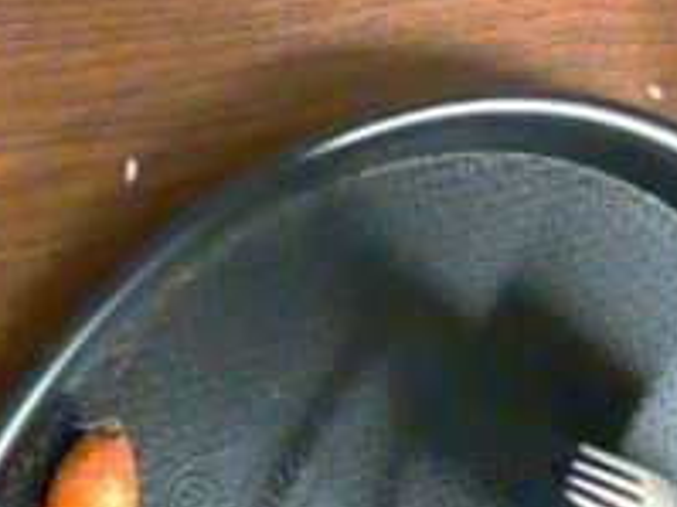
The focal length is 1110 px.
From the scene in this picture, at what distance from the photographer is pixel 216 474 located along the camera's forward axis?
0.28m

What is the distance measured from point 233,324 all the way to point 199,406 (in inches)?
0.87

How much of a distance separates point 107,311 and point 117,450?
3.3 centimetres

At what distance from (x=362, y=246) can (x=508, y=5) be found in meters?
0.09

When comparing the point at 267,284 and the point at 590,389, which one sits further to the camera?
the point at 590,389

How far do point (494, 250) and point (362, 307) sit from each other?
0.156ft

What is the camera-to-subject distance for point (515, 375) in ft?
1.07

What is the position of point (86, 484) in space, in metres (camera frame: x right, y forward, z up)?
(-0.056, 0.241, -0.052)

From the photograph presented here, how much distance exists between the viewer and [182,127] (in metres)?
0.27

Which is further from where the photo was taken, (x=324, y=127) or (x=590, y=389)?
(x=590, y=389)

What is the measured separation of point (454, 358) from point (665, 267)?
0.284 ft

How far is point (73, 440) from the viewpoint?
25.5 centimetres

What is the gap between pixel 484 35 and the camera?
1.056 ft

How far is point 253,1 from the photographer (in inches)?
11.17

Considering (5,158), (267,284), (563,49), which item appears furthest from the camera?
(563,49)

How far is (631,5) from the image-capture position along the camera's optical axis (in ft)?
1.15

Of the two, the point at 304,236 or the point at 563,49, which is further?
the point at 563,49

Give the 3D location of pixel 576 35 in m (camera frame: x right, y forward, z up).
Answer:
(0.071, 0.340, 0.065)

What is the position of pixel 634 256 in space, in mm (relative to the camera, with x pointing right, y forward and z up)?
(91, 350, -2)

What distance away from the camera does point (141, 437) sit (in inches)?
10.45

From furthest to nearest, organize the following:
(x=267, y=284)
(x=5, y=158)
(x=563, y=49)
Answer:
(x=563, y=49) > (x=267, y=284) > (x=5, y=158)

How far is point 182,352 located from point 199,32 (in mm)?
79

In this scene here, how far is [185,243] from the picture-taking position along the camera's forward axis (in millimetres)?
269
